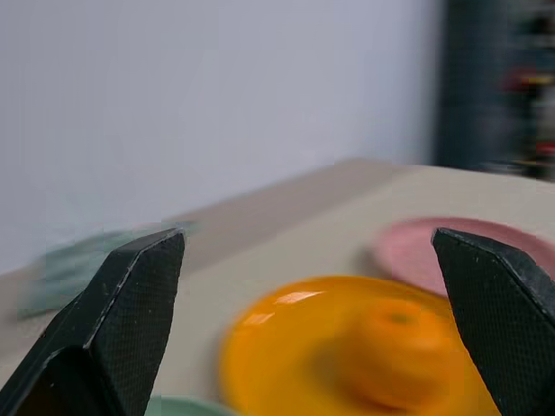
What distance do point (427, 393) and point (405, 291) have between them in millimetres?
117

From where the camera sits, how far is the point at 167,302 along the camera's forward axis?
87mm

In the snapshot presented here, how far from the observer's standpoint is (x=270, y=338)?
1.003 feet

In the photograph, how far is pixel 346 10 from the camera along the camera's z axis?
31.77 inches

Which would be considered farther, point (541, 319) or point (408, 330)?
point (408, 330)

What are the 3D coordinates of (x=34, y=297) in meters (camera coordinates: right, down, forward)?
(-0.274, 0.101, 0.395)

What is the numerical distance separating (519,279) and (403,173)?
2.563 feet

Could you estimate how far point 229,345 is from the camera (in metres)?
0.279

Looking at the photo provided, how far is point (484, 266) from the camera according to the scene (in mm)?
77

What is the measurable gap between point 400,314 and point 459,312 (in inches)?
6.14

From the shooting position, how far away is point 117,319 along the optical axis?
0.062m

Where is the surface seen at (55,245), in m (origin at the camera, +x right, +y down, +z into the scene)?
(-0.314, 0.053, 0.498)

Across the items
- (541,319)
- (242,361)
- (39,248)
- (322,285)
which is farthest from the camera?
(39,248)

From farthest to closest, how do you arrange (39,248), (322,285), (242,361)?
(39,248), (322,285), (242,361)

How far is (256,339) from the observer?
30.3 cm

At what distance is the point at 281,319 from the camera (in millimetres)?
326

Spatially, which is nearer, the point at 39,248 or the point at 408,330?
the point at 408,330

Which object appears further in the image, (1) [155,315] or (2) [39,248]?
(2) [39,248]

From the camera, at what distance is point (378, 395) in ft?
0.733

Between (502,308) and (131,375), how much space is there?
7.4cm

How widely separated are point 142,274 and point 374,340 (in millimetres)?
188

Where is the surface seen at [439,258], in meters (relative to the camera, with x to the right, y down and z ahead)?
(0.045, 0.014, 0.100)
